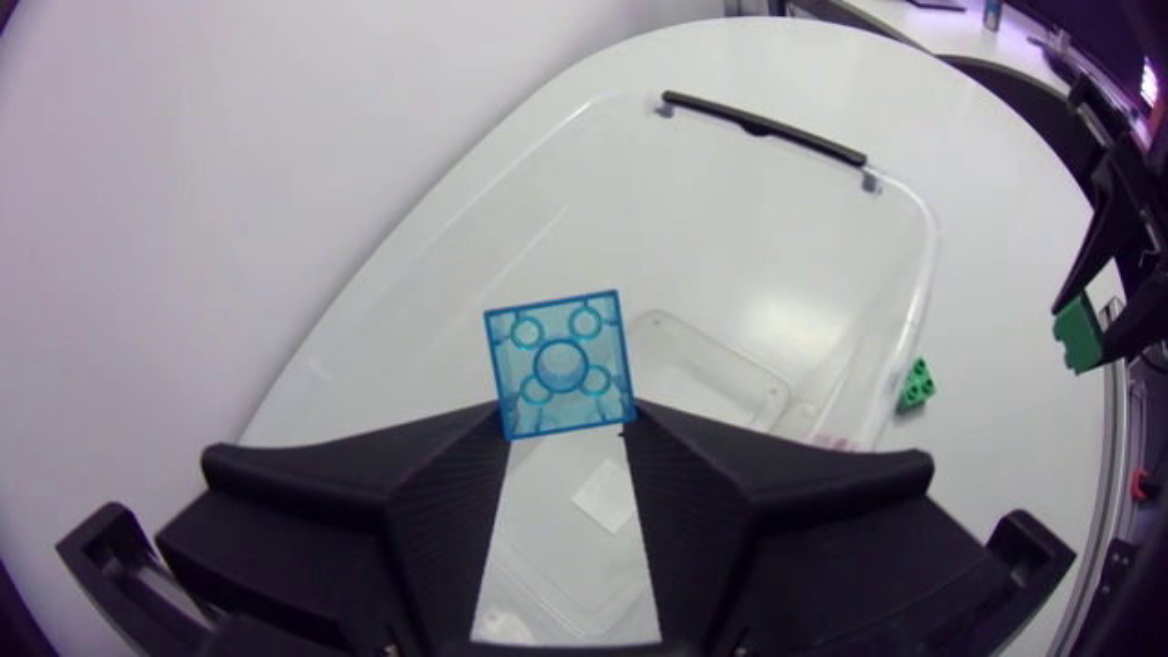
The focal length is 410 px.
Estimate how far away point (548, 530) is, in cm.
25.5
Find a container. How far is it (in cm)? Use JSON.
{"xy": [858, 274], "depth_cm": 29.2}
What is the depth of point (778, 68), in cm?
48.9
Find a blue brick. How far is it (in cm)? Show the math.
Pixel: (561, 367)
Edge pixels: (494, 376), (626, 354)
Apparent size = √((626 − 494)² + (376 − 354)²) = 134 px
Actual size ≈ 3.3 cm
Depth = focal length × actual size ÷ apparent size = 410 × 3.3 ÷ 134 = 10.1 cm
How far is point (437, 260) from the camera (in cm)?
18.2
